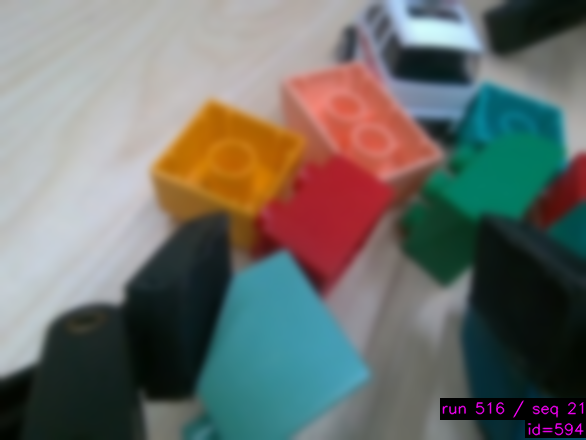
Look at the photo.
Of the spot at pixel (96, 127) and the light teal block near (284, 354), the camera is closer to the light teal block near (284, 354).
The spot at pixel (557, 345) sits 6 centimeters from the camera.
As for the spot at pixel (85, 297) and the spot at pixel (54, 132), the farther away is the spot at pixel (54, 132).
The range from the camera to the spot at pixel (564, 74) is 20 centimeters.
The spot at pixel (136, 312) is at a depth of 6 centimeters.
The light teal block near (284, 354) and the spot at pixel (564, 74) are 22 centimeters apart.
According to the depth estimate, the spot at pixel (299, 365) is 7 centimeters from the camera.
